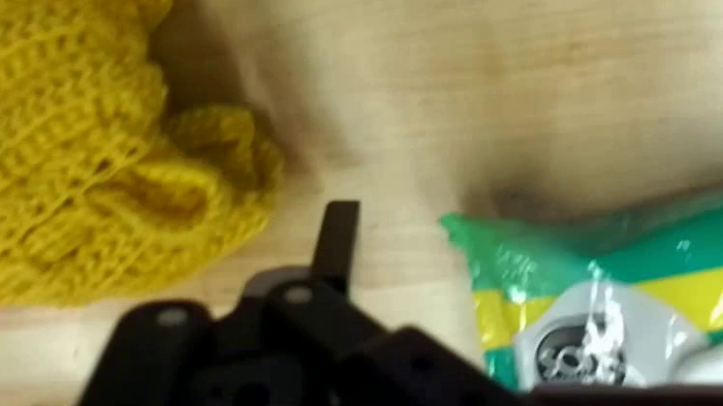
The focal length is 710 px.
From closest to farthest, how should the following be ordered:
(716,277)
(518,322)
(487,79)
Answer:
(716,277), (518,322), (487,79)

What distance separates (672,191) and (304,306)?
0.663 ft

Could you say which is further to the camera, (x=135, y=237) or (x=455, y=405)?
(x=135, y=237)

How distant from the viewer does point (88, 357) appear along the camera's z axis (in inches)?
13.44

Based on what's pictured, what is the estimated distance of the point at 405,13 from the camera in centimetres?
28.5

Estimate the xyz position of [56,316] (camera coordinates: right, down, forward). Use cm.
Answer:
(-13.8, 5.1, 34.3)

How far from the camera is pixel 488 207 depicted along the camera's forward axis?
287 millimetres

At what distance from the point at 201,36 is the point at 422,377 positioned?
0.815 feet

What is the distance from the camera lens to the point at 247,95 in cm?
30.5

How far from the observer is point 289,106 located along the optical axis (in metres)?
0.30

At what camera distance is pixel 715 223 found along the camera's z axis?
0.738 ft

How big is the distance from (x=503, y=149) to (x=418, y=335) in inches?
7.63

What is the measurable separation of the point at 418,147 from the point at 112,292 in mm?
128

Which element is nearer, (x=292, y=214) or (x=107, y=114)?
(x=107, y=114)

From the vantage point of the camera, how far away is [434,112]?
28.7 centimetres

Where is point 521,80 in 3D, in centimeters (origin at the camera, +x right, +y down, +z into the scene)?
(6.4, -4.9, 27.7)

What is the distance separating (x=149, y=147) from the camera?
0.25m

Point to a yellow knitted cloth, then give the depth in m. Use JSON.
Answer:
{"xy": [39, 137], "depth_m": 0.251}
